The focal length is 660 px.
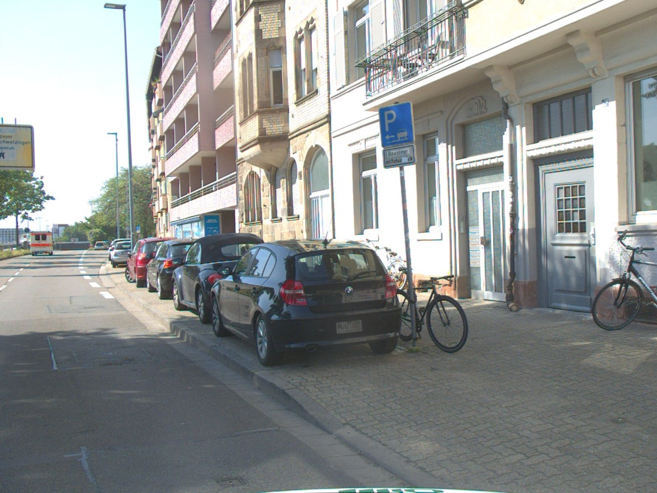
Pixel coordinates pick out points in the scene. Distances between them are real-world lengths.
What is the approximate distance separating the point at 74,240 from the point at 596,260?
2927 inches

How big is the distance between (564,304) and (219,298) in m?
5.59

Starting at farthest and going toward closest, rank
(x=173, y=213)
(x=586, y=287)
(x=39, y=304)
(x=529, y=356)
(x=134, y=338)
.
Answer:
(x=173, y=213), (x=39, y=304), (x=134, y=338), (x=586, y=287), (x=529, y=356)

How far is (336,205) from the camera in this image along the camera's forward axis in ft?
60.6

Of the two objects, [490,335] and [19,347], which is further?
[19,347]

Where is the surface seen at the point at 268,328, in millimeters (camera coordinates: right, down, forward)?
(-700, 913, 7798)

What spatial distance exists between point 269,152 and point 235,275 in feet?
43.1

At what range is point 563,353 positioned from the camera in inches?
292

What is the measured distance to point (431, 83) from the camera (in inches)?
481

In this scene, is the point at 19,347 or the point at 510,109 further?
the point at 510,109

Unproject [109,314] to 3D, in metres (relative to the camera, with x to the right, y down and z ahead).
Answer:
(-4.93, 1.47, 15.19)

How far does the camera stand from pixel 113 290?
22534mm

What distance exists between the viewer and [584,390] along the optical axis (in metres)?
5.95

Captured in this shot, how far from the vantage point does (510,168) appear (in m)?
11.6

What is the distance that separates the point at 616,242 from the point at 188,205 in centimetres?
3504

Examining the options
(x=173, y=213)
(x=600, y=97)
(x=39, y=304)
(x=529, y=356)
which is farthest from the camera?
(x=173, y=213)

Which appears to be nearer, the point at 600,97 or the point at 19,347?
the point at 600,97

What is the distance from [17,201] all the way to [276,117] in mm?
69203

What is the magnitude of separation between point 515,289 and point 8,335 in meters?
8.81

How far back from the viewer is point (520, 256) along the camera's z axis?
1139 centimetres

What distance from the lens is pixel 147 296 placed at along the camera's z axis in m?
18.2

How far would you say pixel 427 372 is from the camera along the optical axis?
281 inches

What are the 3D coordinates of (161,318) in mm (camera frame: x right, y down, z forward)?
(-3377, 1391, 13615)
